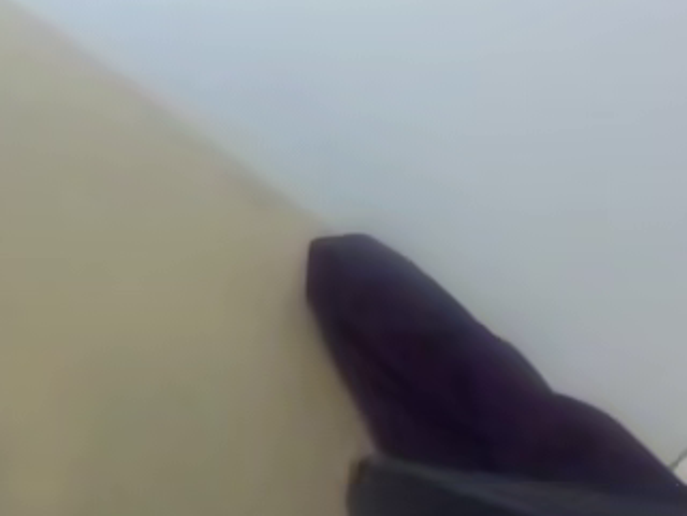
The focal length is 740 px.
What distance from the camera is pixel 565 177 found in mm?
698

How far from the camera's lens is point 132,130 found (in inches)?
17.70

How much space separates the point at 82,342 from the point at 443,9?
1.658 ft

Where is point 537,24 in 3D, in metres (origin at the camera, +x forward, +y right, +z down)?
(0.647, 0.189, -0.211)

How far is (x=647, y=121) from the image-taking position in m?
0.67

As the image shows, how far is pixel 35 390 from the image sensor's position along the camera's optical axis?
231 mm

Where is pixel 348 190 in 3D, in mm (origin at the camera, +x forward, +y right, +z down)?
(730, 6, -66)

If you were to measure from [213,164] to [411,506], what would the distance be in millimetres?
423

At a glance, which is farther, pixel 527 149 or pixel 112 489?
pixel 527 149

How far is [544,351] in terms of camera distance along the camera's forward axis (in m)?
0.77

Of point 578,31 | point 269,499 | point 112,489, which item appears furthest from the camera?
point 578,31

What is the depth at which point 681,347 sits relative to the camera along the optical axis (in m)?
0.75

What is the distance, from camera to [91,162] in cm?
38.0

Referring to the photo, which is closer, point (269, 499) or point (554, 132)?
point (269, 499)

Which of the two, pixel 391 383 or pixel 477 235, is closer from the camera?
pixel 391 383

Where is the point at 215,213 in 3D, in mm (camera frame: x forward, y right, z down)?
(433, -75, -26)

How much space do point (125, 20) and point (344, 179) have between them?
0.27 metres

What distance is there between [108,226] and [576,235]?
1.687 ft

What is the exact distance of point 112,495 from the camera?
8.68 inches

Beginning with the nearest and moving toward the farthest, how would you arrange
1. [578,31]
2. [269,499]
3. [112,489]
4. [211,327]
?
1. [112,489]
2. [269,499]
3. [211,327]
4. [578,31]

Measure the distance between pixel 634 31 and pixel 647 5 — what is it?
1.13 inches

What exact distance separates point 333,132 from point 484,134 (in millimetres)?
146

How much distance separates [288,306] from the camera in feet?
1.33
